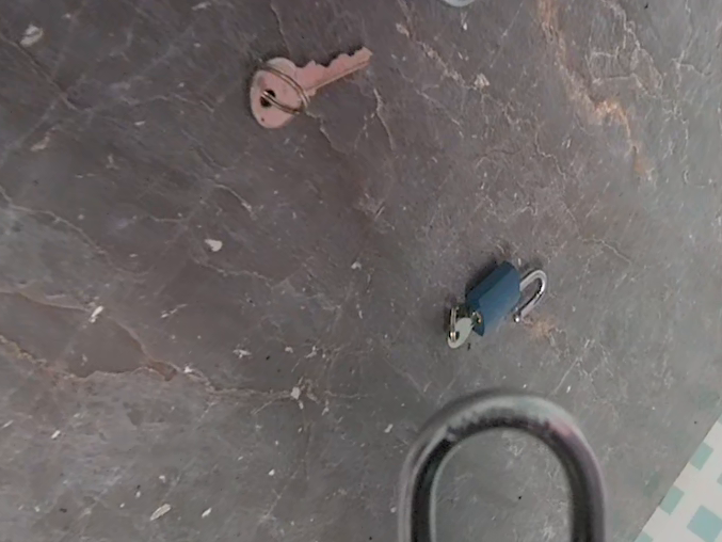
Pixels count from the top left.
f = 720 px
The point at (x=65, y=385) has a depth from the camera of 21 cm.
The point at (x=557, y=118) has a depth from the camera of 30 cm.
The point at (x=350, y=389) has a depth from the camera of 29 cm.
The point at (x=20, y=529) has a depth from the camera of 22 cm.
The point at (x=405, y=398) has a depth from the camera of 32 cm.
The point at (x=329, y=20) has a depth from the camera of 21 cm.
